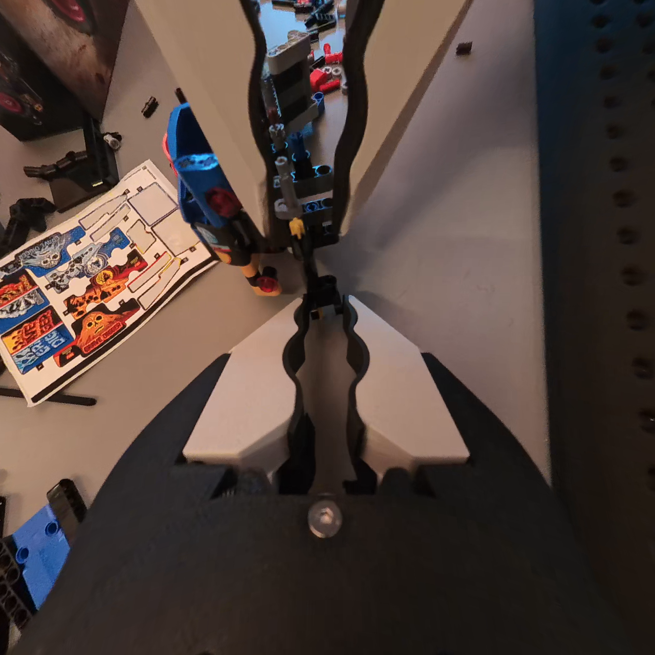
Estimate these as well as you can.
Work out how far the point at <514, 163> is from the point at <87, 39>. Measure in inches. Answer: Best guess: 12.9 in.
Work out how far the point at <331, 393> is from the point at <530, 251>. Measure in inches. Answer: Best guess: 5.4 in.
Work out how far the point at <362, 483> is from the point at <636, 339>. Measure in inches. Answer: Best guess: 5.4 in.
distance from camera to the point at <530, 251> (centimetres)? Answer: About 15.6 cm.
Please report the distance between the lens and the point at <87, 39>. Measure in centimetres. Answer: Roughly 21.2 cm.
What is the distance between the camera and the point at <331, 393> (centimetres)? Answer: The point at <331, 393> sits about 14.7 cm away.
